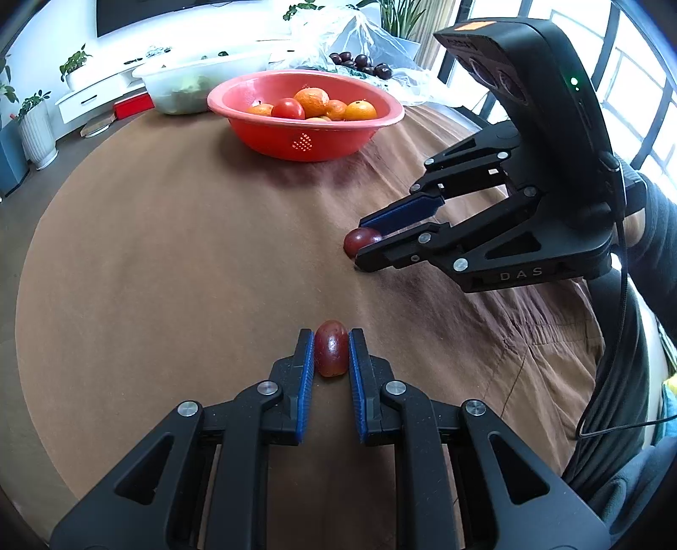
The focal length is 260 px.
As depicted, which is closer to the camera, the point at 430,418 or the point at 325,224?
the point at 430,418

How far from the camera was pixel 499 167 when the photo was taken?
0.121 meters

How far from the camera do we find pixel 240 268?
0.155m

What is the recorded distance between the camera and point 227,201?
185 mm

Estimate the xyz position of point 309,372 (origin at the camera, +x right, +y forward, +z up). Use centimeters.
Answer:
(-0.8, 9.5, -3.9)

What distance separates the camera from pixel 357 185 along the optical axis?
0.713ft

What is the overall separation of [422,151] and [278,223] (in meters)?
0.214

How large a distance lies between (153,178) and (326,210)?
168 mm

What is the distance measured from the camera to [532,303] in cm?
17.4

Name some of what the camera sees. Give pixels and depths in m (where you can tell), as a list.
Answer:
- clear bag (352, 47)
- small oval red tomato (331, 348): 0.114 m
- brown tablecloth (169, 262): 0.149 m
- red basin (305, 139): 0.187 m
- white tub (198, 86): 0.235 m

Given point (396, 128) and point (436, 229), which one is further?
point (396, 128)

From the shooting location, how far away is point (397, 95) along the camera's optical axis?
32.1 centimetres

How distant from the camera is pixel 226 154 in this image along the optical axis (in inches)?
8.75

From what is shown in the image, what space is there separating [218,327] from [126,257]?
0.095 m

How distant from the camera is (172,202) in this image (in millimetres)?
178

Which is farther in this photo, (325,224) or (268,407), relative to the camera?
(325,224)

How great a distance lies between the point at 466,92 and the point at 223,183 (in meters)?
2.759

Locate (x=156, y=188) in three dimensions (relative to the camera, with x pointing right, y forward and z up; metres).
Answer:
(-0.155, 0.186, 0.074)
